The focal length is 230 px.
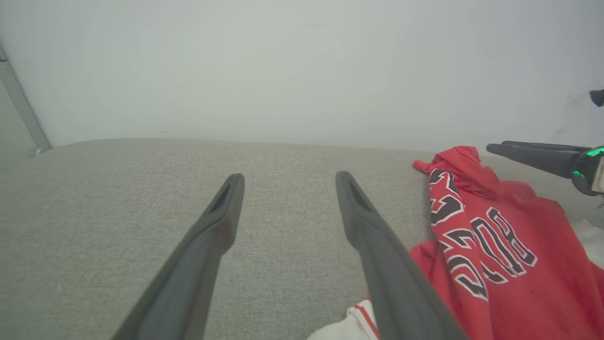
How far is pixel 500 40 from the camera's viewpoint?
1.615 feet

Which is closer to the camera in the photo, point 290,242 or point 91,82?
point 290,242

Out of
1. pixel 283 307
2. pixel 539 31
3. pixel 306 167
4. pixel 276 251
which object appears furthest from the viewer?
pixel 539 31

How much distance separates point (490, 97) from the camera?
0.56 metres

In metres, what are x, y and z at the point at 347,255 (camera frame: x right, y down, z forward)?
(0.043, 0.085, 0.213)

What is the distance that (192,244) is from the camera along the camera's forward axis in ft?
0.22

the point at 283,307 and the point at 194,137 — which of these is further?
the point at 194,137

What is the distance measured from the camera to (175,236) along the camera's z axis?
21.3 centimetres

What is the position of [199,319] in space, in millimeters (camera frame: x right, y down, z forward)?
(-27, 42, 61)

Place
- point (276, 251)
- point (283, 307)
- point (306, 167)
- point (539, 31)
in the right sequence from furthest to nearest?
point (539, 31), point (306, 167), point (276, 251), point (283, 307)

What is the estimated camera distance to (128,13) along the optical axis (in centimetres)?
40.8

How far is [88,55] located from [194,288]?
59.7 cm

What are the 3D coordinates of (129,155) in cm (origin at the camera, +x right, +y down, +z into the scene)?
(-24.7, -1.2, 32.9)

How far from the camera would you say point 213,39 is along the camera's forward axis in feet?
1.46

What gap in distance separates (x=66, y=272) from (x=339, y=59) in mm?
512

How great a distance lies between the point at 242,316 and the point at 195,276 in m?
0.13

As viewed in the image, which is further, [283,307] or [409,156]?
[409,156]

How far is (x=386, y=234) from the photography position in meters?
0.07

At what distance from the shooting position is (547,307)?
0.552ft

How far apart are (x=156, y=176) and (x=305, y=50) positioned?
0.36 metres

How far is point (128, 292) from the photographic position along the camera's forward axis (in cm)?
16.8

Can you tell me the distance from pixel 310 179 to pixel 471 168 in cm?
21.3

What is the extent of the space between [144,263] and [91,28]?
483mm
